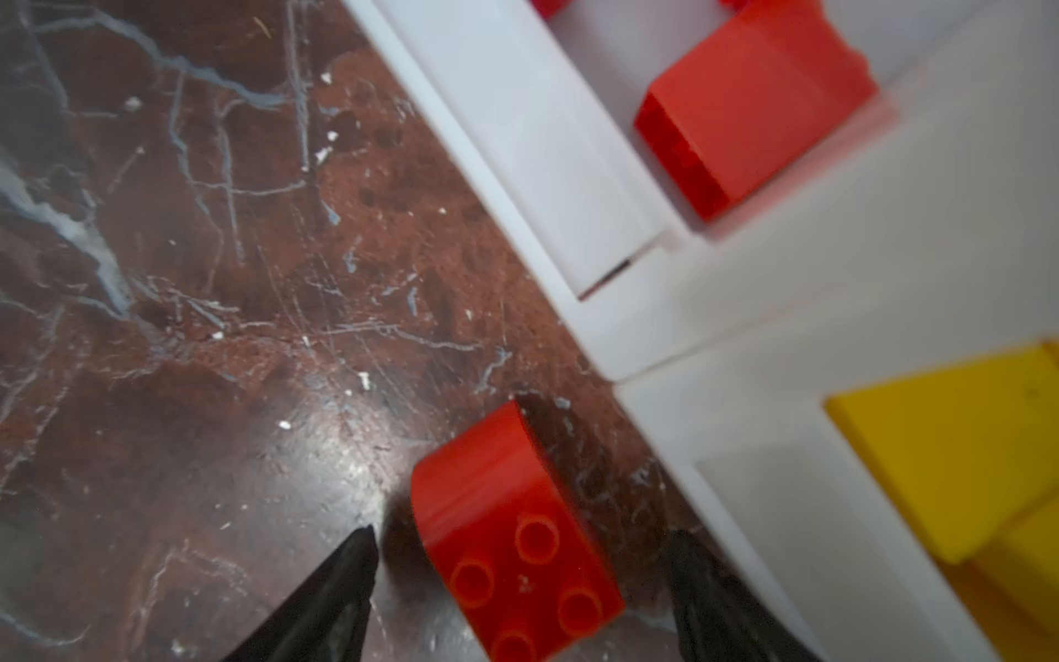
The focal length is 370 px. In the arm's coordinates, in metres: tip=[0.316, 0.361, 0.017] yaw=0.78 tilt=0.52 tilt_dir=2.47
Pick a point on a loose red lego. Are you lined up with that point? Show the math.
Loose red lego: pixel (516, 538)
Spot straight below the gripper: (512, 545)
Error right in the picture ≈ 0.003 m
Error up in the picture ≈ 0.010 m
Picture right, in the arm's axes = (cos(yaw), sin(yaw)) = (cos(0.78), sin(0.78)) = (0.711, 0.703)
Picture up, in the arm's axes = (-sin(yaw), cos(yaw)) = (-0.703, 0.711)
Move = error right * picture right + error up * picture up = 0.003 * (0.711, 0.703) + 0.010 * (-0.703, 0.711) = (-0.005, 0.009) m
Target = tip + move = (0.316, 0.361) + (-0.005, 0.009) = (0.311, 0.370) m
Distance to move = sqrt((-0.005)^2 + 0.009^2) = 0.010 m
Lined up (within 0.02 m)? 0.010 < 0.02, so yes
